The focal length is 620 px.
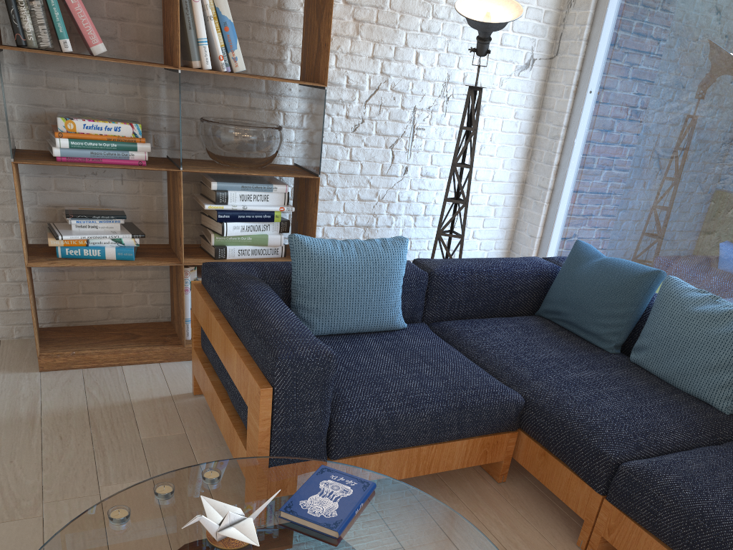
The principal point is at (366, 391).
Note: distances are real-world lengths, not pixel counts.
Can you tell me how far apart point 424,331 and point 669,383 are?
1019 millimetres

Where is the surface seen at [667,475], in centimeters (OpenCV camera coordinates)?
(92, 26, 191)

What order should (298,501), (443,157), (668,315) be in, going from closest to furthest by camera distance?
(298,501)
(668,315)
(443,157)

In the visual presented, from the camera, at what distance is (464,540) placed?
1.51m

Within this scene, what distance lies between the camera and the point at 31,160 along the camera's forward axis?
8.41 ft

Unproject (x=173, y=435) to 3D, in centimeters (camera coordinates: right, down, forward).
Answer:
(-79, 18, 255)

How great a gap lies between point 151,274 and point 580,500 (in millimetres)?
2425

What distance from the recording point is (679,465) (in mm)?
1953

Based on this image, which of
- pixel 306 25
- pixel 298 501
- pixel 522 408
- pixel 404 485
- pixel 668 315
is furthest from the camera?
pixel 306 25

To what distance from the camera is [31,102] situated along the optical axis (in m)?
2.76

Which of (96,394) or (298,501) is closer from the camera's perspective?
(298,501)

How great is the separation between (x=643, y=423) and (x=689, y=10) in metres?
2.22

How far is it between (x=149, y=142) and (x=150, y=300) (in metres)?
0.80

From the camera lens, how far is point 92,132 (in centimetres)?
262

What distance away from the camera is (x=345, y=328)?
2573 millimetres

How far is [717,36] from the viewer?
2.91 metres

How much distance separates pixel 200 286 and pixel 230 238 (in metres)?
0.56

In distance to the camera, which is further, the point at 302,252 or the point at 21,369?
the point at 21,369

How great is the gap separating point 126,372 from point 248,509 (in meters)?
1.74

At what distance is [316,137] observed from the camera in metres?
3.01

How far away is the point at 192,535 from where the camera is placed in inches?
55.9

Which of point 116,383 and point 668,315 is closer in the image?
point 668,315

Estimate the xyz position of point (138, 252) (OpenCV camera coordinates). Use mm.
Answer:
(-1103, -672, 3020)
